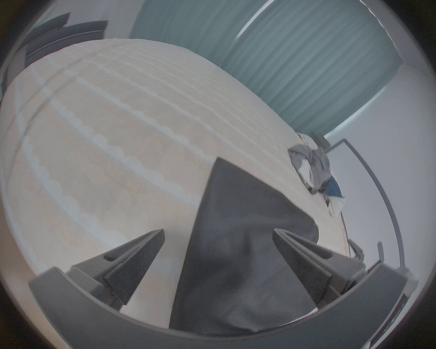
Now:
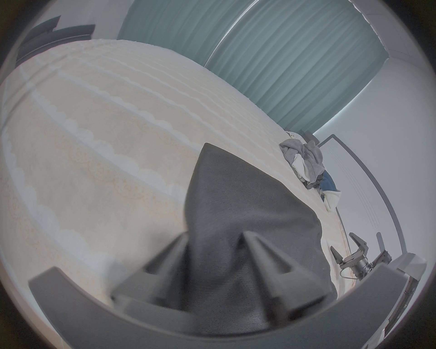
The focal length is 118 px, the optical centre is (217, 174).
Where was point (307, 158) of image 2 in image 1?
[314, 164]
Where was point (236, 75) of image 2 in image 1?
[250, 74]
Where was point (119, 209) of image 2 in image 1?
[151, 213]
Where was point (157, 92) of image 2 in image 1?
[174, 103]
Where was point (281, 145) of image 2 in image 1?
[289, 150]
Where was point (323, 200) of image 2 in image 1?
[327, 205]
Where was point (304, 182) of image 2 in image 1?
[308, 188]
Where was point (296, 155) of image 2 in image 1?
[303, 161]
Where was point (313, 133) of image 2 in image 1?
[325, 136]
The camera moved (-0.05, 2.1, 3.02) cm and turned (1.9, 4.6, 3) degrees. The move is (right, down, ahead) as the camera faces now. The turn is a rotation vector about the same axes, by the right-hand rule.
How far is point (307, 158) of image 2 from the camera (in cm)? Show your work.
In image 1: (314, 164)
Lens distortion: too large to triangulate
Depth by eye ≈ 40.1 cm
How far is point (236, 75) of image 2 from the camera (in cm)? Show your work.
In image 1: (250, 74)
Lens distortion: too large to triangulate
Depth by eye ≈ 113.2 cm
